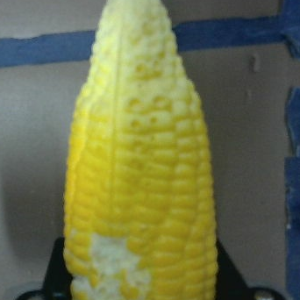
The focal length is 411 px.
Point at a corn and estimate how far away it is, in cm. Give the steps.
Location: (142, 193)
Endpoints: (68, 150), (209, 150)
Apparent span = 209 - 68 = 141 px
Physical span: about 4.1 cm
Distance from the camera = focal length * physical span / apparent span = 411 * 4.1 / 141 = 12.0 cm
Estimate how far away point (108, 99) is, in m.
0.11
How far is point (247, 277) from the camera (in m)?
0.17
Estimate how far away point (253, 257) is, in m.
0.17
